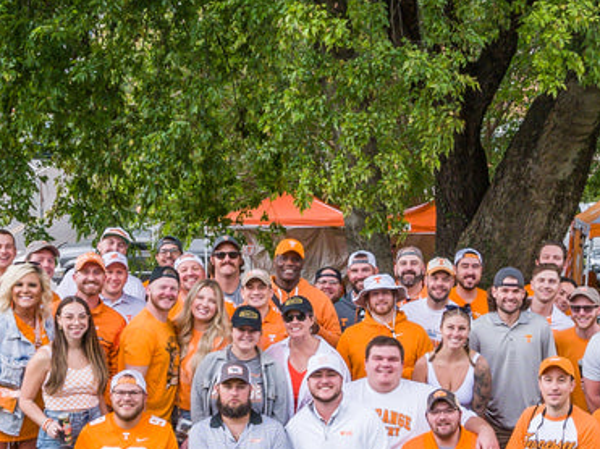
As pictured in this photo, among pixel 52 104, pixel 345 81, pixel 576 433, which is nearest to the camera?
pixel 576 433

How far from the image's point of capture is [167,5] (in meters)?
11.1

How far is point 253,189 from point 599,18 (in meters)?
3.39

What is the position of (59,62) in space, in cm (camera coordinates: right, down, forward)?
(-219, -148, 1093)

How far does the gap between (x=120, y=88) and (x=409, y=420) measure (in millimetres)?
5513

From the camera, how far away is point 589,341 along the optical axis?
25.7 ft

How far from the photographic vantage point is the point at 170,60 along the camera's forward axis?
10.8m

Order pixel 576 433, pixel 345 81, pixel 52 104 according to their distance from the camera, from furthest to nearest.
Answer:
pixel 52 104, pixel 345 81, pixel 576 433

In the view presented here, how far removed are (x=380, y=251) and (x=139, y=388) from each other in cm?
489

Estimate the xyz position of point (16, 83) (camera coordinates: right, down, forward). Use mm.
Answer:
(-2498, -1254, 10649)

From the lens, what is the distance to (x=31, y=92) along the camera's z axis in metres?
10.6

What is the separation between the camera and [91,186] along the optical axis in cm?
1126

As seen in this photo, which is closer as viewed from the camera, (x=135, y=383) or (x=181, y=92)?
(x=135, y=383)

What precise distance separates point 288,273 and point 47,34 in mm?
3096

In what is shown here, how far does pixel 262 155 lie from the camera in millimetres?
9899

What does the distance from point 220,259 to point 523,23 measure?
9.46ft

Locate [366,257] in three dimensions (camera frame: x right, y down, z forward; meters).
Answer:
(0.52, 0.26, 9.30)

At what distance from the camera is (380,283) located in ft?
26.1

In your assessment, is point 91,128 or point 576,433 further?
point 91,128

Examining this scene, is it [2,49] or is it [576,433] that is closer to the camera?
[576,433]

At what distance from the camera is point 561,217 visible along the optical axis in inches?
424

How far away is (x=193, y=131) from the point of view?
1012cm

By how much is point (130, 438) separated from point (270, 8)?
14.0ft
